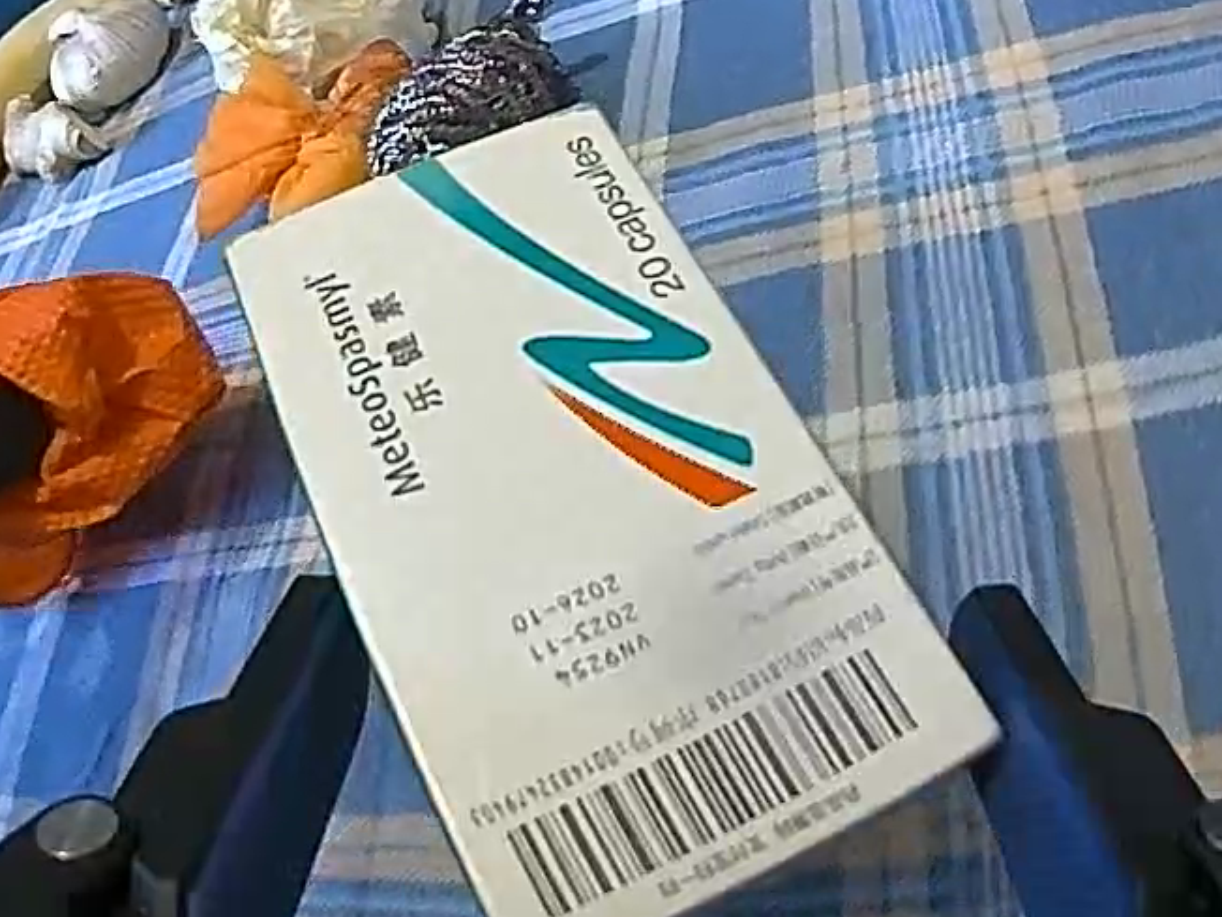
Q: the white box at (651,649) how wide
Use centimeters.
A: 4.7 cm.
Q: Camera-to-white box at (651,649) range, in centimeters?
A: 9.9 cm.
